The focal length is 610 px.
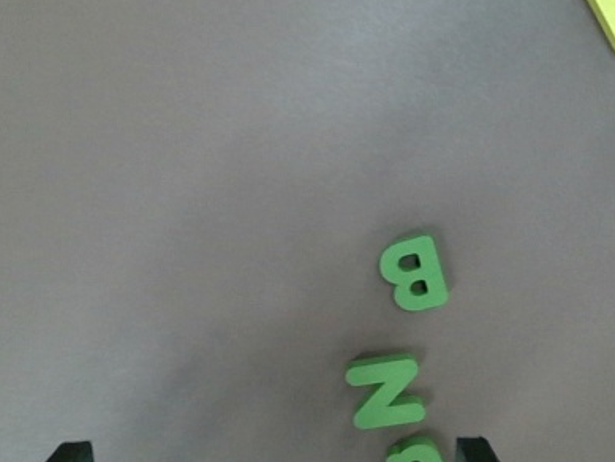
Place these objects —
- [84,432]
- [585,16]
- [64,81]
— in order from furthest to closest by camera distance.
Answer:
[84,432] > [64,81] > [585,16]

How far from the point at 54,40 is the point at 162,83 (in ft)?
0.168

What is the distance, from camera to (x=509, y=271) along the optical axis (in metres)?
0.266

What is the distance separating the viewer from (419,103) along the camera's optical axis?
0.258 m

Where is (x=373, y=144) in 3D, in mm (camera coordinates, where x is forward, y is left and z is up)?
(262, -29, 37)

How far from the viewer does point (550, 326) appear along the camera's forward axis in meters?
0.268

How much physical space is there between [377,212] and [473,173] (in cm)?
4.4

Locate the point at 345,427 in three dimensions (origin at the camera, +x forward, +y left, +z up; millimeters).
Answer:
(283, -18, -91)

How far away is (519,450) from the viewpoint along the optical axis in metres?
0.278

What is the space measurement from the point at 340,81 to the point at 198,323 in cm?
12.5

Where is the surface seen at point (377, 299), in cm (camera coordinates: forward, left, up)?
(27.3, -3.1, -3.1)

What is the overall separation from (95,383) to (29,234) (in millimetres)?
76

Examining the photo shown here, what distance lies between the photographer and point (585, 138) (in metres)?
0.254

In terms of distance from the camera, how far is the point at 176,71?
264mm

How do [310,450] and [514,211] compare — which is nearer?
[514,211]

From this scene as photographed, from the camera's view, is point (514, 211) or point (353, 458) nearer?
point (514, 211)

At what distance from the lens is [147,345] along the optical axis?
0.285 m

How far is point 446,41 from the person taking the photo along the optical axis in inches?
9.96

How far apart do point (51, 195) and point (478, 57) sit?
0.197 meters

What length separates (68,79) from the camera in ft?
0.882

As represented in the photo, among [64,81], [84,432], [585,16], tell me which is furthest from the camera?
[84,432]
